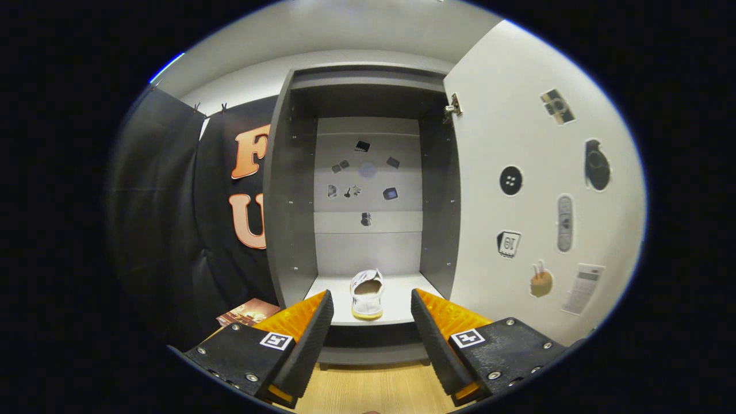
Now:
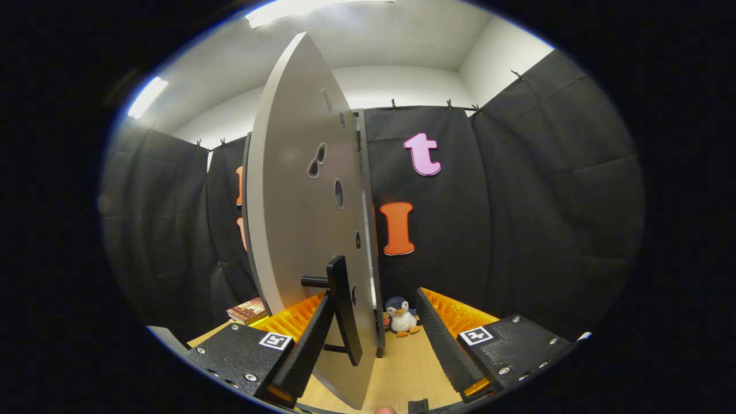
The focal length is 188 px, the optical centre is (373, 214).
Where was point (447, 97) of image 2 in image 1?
hidden
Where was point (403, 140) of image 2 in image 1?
hidden
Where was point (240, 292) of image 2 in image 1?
[229, 291]
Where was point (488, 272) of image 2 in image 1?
hidden
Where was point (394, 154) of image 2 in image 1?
hidden
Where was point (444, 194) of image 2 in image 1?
hidden
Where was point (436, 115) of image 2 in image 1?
hidden
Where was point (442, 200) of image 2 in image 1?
hidden
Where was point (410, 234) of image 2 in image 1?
hidden
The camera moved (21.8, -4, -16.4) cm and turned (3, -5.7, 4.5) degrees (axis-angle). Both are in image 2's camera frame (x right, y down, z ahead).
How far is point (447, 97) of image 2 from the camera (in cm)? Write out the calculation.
In image 1: hidden, so can't triangulate
Depth by eye ≈ 108.1 cm
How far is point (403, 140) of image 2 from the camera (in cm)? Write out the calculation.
In image 1: hidden, so can't triangulate
Depth by eye ≈ 94.3 cm
